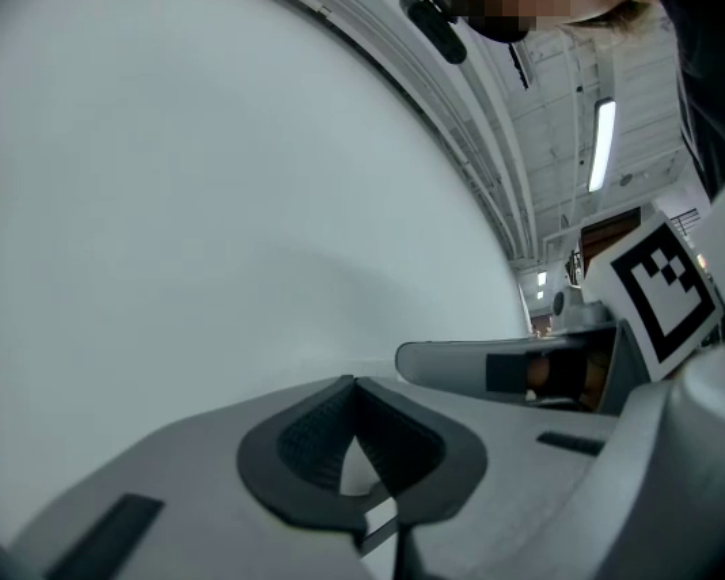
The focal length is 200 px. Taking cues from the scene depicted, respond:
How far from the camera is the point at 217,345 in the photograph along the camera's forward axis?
13.0 centimetres

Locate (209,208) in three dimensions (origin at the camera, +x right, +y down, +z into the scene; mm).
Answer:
(-127, -67, 138)

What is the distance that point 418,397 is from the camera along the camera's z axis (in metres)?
0.08

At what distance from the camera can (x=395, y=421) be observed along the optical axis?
0.248 ft

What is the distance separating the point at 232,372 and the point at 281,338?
0.160 feet

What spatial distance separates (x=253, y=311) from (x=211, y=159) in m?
0.15

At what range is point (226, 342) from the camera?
135 mm

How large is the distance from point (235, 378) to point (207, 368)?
0.02 m

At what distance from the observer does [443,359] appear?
11.1 cm

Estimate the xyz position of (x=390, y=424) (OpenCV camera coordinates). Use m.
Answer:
(0.012, 0.058, 0.079)

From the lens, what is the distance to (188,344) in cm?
11.5

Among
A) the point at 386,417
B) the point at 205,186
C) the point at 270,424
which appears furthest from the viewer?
the point at 205,186

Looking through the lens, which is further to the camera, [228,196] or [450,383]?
[228,196]

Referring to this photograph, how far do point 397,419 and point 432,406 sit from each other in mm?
15

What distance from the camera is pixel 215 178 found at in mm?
142

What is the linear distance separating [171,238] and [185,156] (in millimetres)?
80

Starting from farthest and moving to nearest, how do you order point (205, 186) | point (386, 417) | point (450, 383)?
1. point (205, 186)
2. point (450, 383)
3. point (386, 417)

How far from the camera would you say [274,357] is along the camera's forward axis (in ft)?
0.53

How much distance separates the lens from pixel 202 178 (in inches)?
5.29

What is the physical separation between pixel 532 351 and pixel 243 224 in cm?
22.0

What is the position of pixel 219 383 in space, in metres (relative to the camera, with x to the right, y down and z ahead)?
(-0.105, 0.070, 0.125)

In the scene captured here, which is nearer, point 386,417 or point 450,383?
point 386,417
